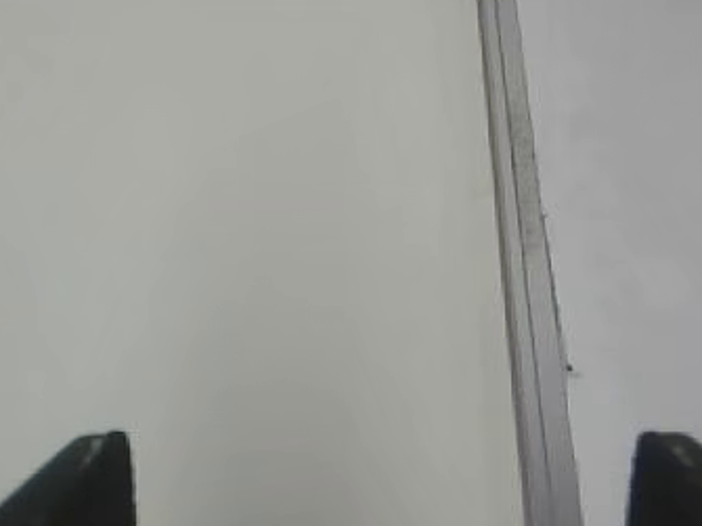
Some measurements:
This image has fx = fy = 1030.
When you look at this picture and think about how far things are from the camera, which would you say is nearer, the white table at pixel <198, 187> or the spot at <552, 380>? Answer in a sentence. It's the spot at <552, 380>.
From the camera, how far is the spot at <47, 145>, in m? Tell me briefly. Looks like 0.518 m.
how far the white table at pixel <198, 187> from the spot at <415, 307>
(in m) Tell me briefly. Close to 0.126 m.
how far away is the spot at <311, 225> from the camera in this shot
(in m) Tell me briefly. 0.474 m from the camera.
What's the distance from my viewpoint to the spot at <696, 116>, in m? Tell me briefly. 0.485 m from the camera.
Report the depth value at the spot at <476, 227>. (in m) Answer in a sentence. The camera is 0.465 m from the spot at <476, 227>.
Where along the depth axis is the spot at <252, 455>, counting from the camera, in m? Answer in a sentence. It's roughly 0.411 m from the lens.
